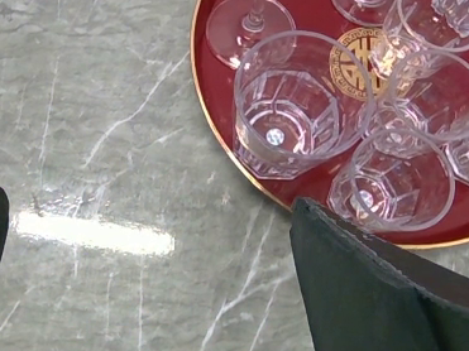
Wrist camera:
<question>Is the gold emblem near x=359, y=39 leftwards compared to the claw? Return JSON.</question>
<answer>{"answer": false}</answer>
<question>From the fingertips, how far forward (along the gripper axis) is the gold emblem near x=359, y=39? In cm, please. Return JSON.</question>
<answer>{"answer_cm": 25.0}</answer>
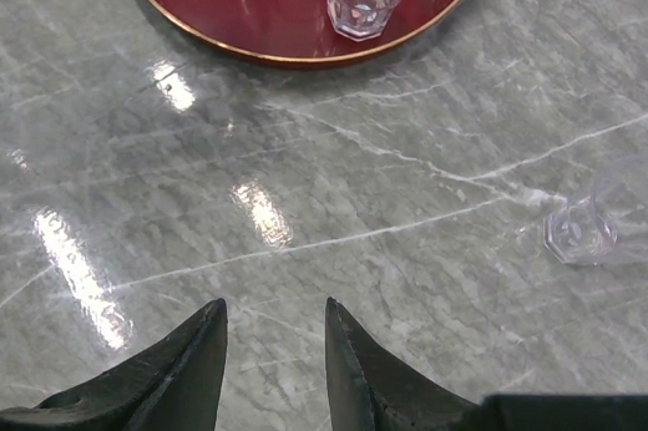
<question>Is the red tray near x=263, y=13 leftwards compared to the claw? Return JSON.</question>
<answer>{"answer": true}</answer>
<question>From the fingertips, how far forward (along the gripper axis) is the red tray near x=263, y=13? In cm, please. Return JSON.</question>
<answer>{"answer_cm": 30.0}</answer>
